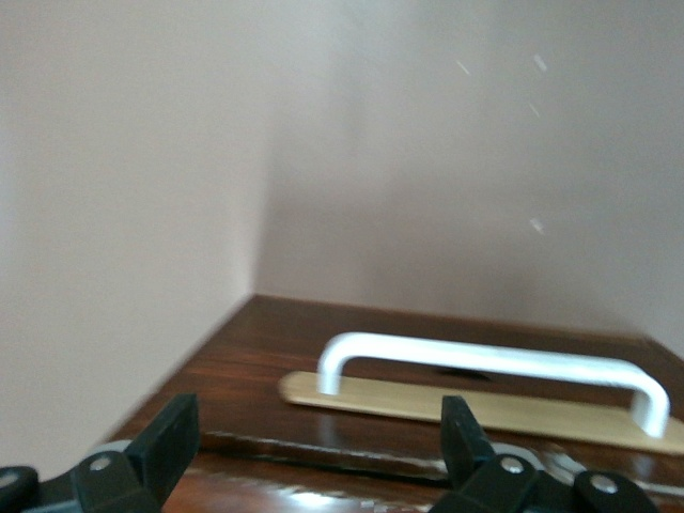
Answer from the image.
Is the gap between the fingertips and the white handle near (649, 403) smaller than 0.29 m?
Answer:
yes
